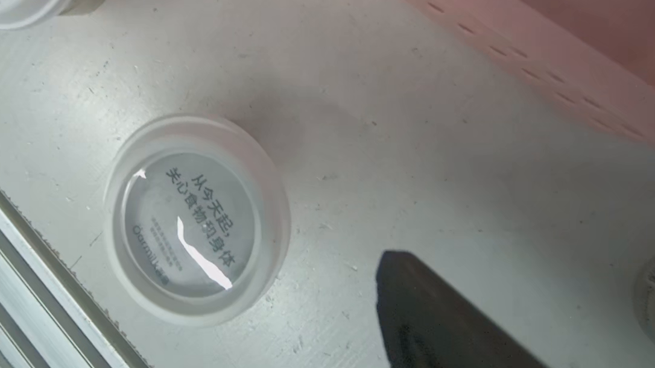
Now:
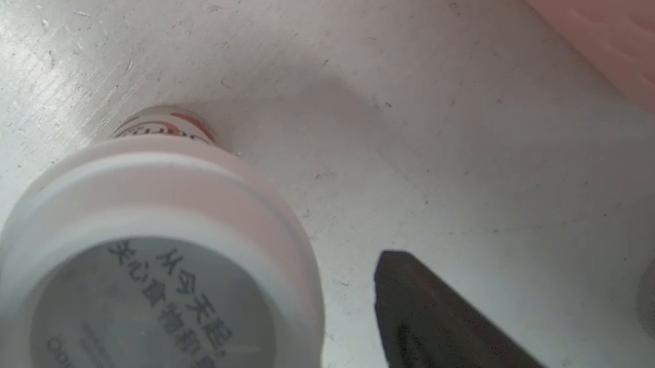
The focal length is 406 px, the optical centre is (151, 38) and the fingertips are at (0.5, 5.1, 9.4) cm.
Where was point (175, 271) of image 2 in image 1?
[201, 188]
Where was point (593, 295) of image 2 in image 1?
[592, 299]
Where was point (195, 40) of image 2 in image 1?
[230, 77]
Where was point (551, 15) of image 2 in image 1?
[482, 52]
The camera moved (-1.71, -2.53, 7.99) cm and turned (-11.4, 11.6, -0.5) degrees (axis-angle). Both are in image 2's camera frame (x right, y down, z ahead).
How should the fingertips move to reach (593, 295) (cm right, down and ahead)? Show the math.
In image 1: (592, 299)
Lens distortion: small
Without the rotation = (592, 299) rotated by (11.4, -11.6, 0.5) degrees = (415, 169)
Disparity in x = 415 - 593 = -178 px
Pixels from centre = 415 - 151 = 264 px
Depth = (focal length · move right - pixels from centre · move ahead) / disparity = (406 · (-1.71) - 264 · 7.99) / (-178) = (-694.26 - 2109.36) / (-178) = -2803.62 / (-178) = 15.8 cm
Right of the camera ≈ 17.3 cm
Down from the camera ≈ 9.5 cm
Offset = (right, down, depth) - fingertips = (17.3, 9.5, 15.8) - (0.5, 5.1, 9.4) = (16.8, 4.4, 6.4) cm
Between the fingers? no
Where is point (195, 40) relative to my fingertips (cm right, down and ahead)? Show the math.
In image 1: (230, 77)
Lens distortion: small
Without the rotation = (230, 77) rotated by (11.4, -11.6, 0.5) degrees = (147, -4)
Disparity in x = 147 - 195 = -48 px
Pixels from centre = 147 - 151 = -4 px
Depth = (focal length · move right - pixels from centre · move ahead) / disparity = (406 · (-1.71) - (-4) · 7.99) / (-48) = (-694.26 - (-31.96)) / (-48) = -662.3 / (-48) = 13.8 cm
Right of the camera = (x - centre x) · depth / focal length = (195 - 151) · 13.8 / 406 = 1.5 cm
Down from the camera = (y - centre y) · depth / focal length = (40 - 38) · 13.8 / 406 = 0.1 cm
Offset = (right, down, depth) - fingertips = (1.5, 0.1, 13.8) - (0.5, 5.1, 9.4) = (1.0, -5.0, 4.4) cm
Between the fingers? no
